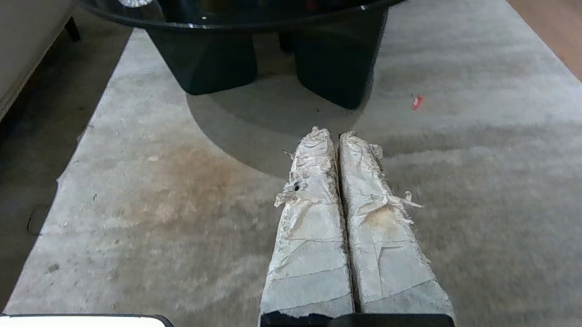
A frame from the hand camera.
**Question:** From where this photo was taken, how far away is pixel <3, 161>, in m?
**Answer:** 1.017 m

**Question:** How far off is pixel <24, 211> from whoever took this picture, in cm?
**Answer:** 89.5 cm

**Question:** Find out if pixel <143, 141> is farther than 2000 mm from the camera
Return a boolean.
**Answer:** false

